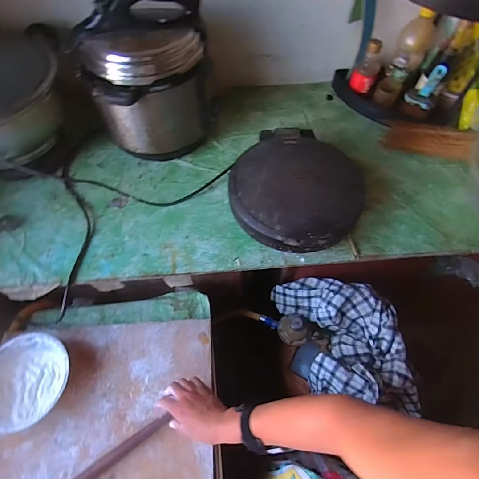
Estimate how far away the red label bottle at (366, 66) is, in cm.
87.6
